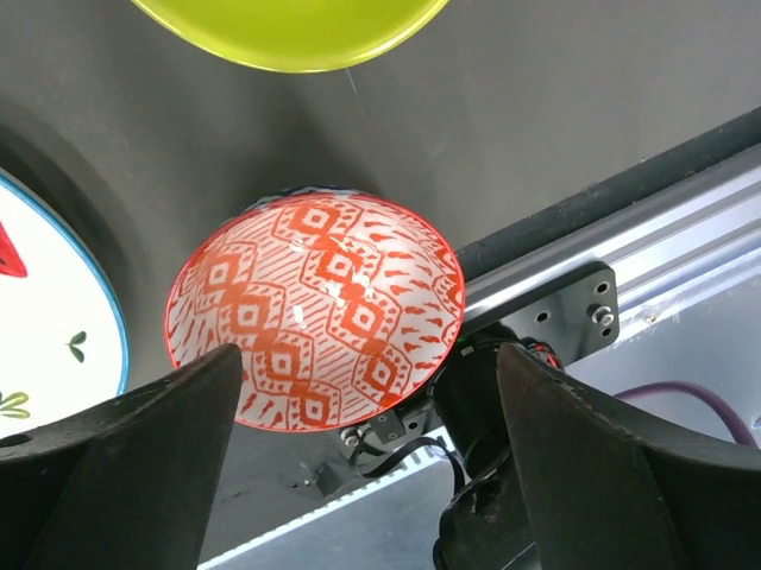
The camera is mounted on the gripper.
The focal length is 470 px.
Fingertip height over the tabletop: 0.09m
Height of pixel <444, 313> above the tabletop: 0.07m
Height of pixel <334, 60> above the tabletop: 0.06m
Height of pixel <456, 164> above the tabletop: 0.00m
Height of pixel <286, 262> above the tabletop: 0.06m
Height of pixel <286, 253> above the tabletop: 0.06m
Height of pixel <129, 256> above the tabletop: 0.00m
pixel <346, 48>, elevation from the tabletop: 0.06m
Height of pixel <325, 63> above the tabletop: 0.06m
